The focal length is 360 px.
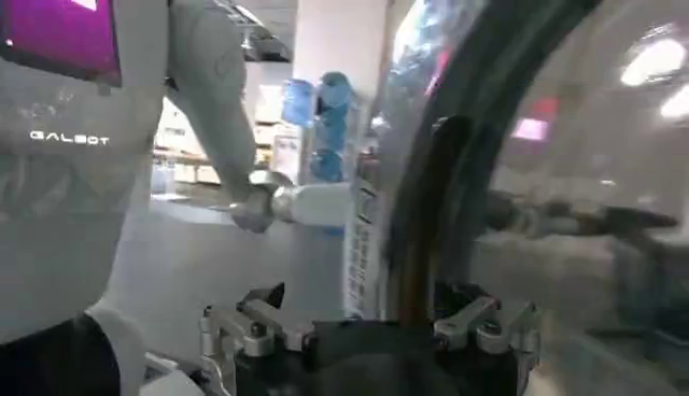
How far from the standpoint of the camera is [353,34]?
3829 millimetres

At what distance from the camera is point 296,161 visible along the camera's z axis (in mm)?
3613

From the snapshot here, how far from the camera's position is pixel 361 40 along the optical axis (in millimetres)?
3820

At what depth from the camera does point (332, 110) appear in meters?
3.55

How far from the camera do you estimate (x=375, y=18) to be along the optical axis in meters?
3.79

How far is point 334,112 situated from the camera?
355.0 centimetres

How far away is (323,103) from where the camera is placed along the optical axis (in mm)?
3556

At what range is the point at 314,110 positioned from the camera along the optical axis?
3.58 metres

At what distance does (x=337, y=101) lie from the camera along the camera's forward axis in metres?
3.54
